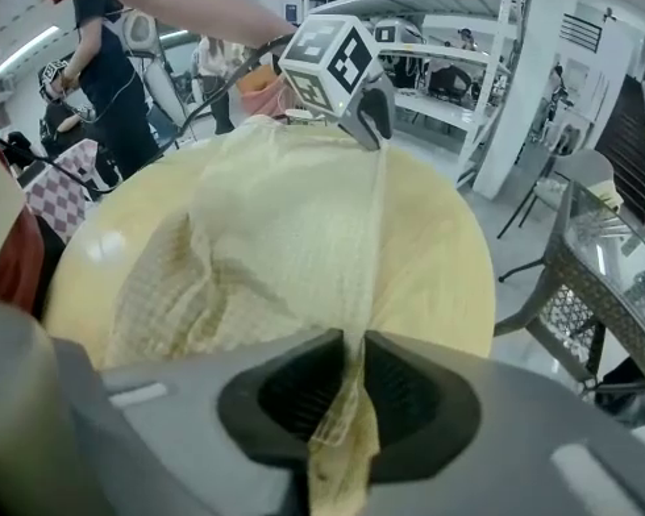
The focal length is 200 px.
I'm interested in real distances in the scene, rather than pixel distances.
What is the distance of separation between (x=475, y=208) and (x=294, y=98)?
7.624ft

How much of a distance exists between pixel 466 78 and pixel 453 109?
721mm

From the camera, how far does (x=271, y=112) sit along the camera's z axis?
199.1 cm

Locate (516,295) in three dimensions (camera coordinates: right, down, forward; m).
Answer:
(1.089, 0.256, 0.817)

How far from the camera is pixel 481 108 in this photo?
71.7 centimetres

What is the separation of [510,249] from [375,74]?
4.913 feet

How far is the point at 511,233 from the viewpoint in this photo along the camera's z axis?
1.082 meters

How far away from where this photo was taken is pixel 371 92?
220mm

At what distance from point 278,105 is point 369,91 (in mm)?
2387

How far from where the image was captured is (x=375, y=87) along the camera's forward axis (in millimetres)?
200

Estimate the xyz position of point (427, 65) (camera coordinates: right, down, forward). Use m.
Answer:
(0.931, -1.812, 1.178)

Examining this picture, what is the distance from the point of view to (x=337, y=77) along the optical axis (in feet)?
0.450

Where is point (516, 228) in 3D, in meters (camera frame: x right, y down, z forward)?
(1.502, -0.189, 1.097)

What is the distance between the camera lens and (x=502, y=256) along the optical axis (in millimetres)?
994

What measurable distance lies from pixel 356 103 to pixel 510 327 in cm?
75.9

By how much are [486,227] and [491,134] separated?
2.544ft

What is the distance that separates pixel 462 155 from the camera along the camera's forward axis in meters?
1.006

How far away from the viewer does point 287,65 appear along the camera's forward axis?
5.39 inches

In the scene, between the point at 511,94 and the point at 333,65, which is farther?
the point at 511,94
